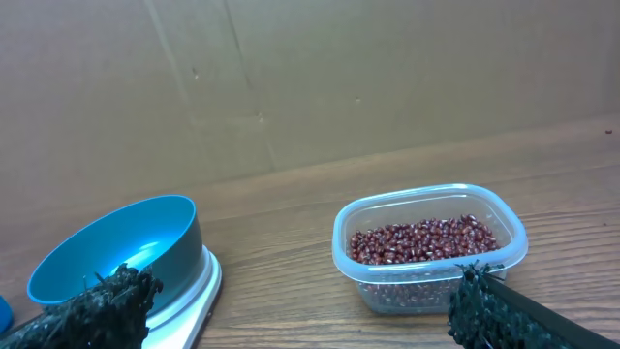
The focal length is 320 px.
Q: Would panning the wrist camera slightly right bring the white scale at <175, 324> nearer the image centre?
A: no
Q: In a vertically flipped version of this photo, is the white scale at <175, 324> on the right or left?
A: left
